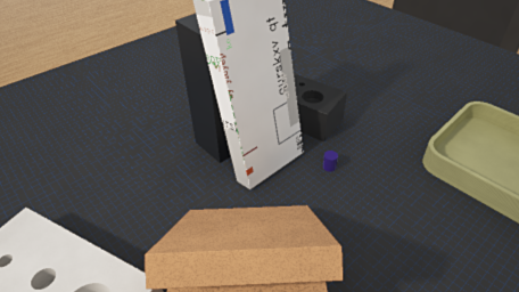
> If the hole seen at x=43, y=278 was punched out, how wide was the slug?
19 mm
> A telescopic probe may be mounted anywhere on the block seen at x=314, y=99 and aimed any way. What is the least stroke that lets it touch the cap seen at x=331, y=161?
36 mm
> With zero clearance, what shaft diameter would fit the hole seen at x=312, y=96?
28 mm
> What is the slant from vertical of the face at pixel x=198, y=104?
0°
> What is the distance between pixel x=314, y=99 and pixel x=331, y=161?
98 mm
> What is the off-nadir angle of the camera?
47°
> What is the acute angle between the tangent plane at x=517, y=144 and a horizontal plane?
0°
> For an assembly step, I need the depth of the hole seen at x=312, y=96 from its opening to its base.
12 mm
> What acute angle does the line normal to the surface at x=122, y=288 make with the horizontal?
90°
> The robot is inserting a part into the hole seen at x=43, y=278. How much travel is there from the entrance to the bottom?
19 mm
